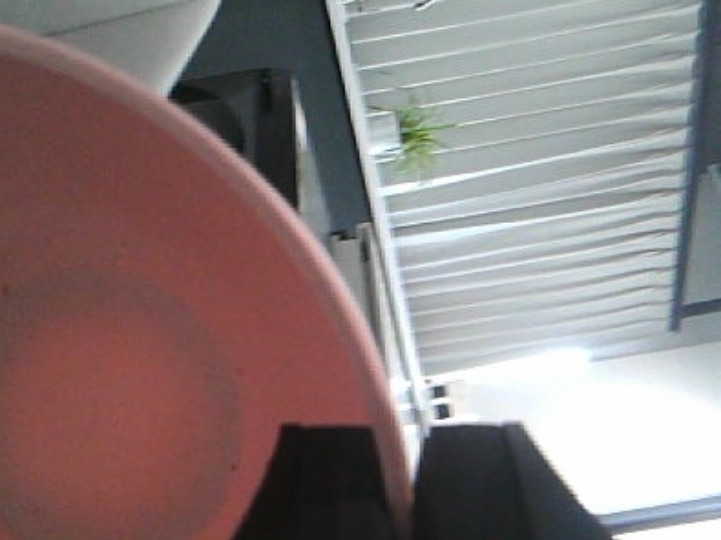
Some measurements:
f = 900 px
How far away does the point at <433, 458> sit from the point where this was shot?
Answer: 10.5 cm
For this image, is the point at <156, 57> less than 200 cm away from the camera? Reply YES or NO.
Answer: YES
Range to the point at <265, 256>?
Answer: 14.3 cm
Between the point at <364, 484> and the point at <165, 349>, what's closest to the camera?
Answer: the point at <364, 484>
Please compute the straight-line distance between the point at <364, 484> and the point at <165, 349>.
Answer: 7.4 cm
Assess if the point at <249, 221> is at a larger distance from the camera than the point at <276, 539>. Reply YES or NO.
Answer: YES
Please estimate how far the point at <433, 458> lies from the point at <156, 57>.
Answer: 101.3 cm
